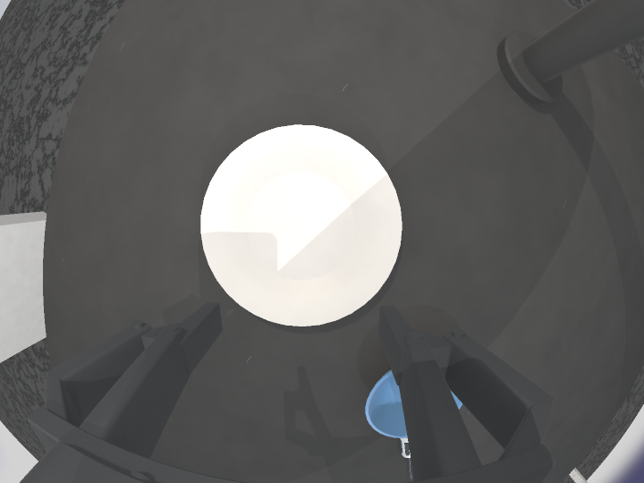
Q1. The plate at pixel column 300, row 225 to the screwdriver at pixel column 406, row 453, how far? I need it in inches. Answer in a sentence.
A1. It comes to 11.6 inches.

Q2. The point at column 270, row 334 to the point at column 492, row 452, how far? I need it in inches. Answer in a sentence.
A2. It comes to 15.4 inches.

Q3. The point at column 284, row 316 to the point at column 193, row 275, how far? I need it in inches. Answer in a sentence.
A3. It comes to 3.9 inches.

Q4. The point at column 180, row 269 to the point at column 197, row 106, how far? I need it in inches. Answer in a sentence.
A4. It comes to 6.2 inches.

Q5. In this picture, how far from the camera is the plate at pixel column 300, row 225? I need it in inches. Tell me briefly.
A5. Somewhere near 9.3 inches.

